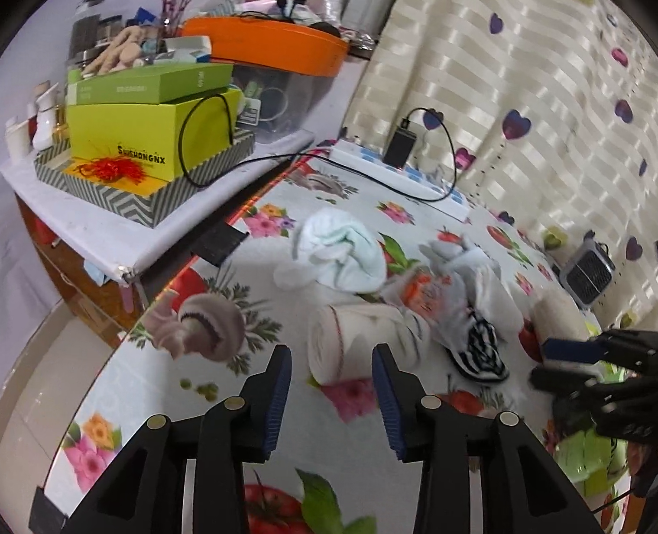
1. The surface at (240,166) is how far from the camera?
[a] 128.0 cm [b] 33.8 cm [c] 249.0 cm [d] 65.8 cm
b
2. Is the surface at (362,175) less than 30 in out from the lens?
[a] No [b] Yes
b
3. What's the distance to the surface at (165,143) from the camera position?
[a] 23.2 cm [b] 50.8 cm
a
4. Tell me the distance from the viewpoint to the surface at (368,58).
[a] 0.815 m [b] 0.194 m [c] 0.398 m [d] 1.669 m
c
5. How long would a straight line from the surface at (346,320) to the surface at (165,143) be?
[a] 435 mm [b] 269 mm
b
